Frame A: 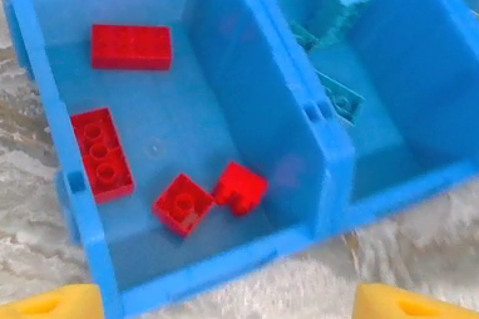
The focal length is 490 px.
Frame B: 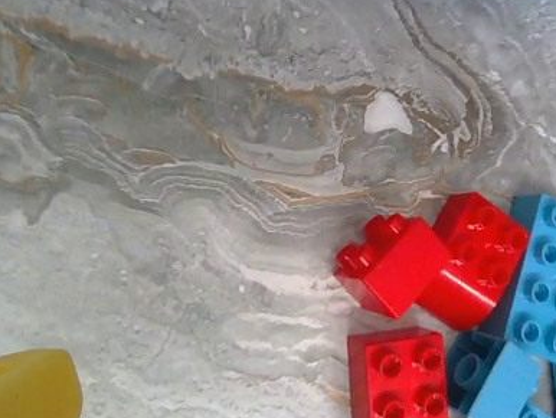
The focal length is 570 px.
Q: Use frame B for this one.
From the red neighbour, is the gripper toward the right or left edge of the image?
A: left
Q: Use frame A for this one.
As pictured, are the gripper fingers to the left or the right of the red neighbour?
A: right
